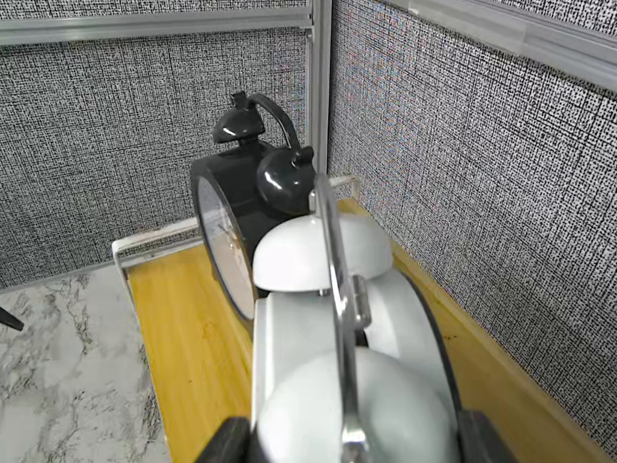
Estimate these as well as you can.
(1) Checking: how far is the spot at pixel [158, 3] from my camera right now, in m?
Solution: 0.683 m.
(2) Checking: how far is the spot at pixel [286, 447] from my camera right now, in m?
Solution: 0.084 m.
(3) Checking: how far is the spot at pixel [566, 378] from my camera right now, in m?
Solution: 0.461 m.
